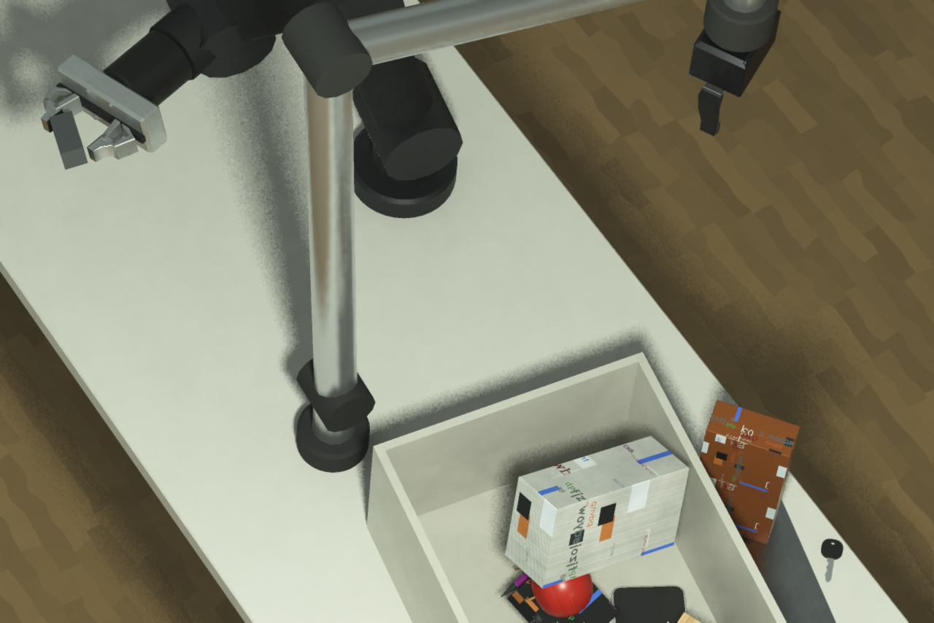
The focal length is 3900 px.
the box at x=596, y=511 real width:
0.11 m
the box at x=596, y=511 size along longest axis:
0.19 m
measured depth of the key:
4.08 m
